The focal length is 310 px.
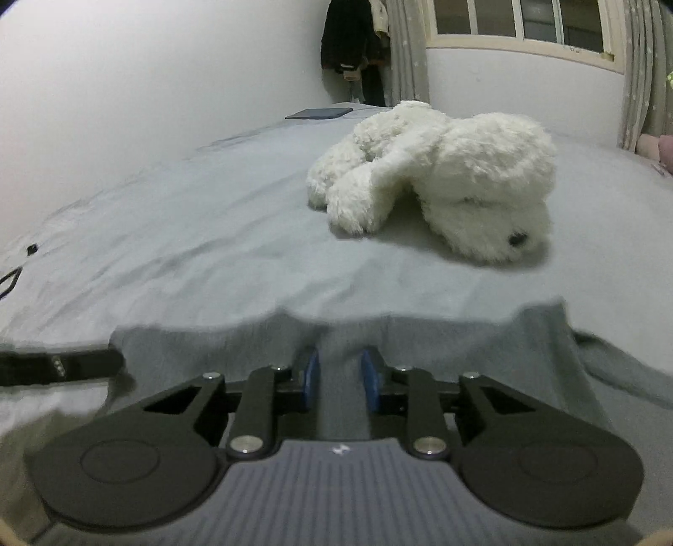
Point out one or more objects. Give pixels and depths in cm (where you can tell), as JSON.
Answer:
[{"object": "grey shirt", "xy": [421, 336], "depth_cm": 15.3}, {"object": "black bar", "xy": [59, 366]}]

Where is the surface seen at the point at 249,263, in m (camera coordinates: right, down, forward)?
(-0.074, -0.012, 0.254)

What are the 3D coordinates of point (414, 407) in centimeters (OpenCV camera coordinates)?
(1.9, 3.2, 7.1)

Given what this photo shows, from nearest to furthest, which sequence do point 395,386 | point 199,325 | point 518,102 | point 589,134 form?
point 395,386 < point 199,325 < point 589,134 < point 518,102

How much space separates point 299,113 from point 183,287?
4.065 feet

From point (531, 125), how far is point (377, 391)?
0.774 feet

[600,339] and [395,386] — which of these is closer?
[395,386]

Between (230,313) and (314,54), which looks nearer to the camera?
(230,313)

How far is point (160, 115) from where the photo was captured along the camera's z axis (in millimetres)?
1161

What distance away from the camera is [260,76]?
151.2 centimetres

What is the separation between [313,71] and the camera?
1.802 meters

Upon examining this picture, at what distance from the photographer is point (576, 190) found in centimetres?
34.5

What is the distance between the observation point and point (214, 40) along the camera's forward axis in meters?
1.193

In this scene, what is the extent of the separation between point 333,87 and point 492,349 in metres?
2.345

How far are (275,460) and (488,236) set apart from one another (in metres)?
0.220

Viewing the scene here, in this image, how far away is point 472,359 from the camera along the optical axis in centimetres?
13.6

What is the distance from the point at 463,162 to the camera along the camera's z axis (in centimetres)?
19.7

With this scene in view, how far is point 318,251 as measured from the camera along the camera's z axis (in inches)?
10.18
